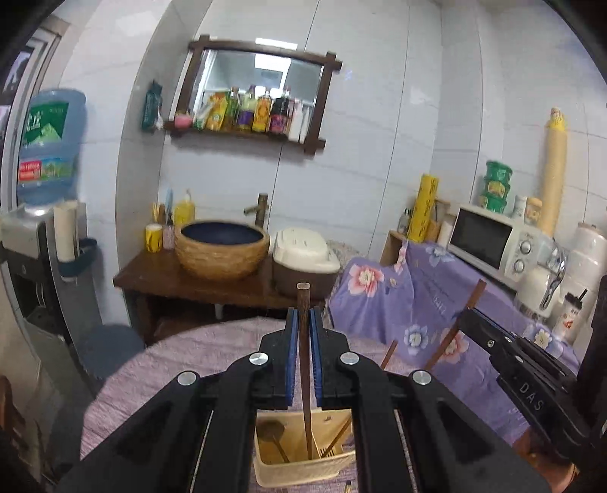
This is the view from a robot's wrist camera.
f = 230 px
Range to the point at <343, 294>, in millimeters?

It's 835 millimeters away.

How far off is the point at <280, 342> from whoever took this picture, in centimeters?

Around 9 centimeters.

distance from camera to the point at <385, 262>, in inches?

I'd say 53 inches.

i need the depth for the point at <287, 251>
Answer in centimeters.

I'd say 73 centimeters.

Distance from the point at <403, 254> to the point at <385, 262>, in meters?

About 0.23 meters, straight-line.

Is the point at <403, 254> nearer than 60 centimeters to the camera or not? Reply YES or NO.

NO.

